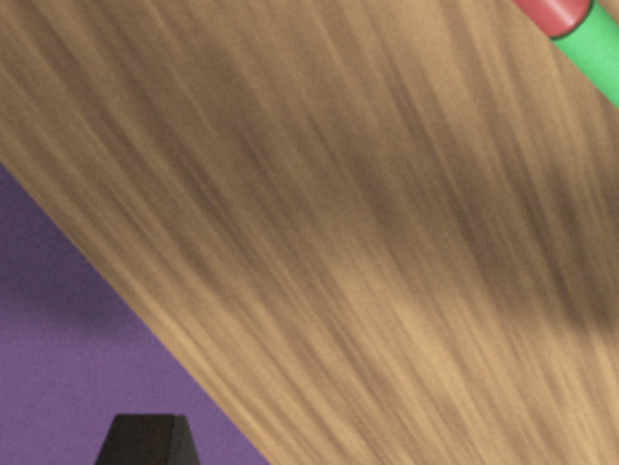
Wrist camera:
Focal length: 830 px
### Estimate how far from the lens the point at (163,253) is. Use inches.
5.7 in

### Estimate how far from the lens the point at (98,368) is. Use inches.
6.5 in

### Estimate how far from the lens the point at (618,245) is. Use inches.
5.4 in

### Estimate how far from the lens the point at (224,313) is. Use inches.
6.0 in

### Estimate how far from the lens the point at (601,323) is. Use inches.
5.9 in

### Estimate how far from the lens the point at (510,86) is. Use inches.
4.7 in

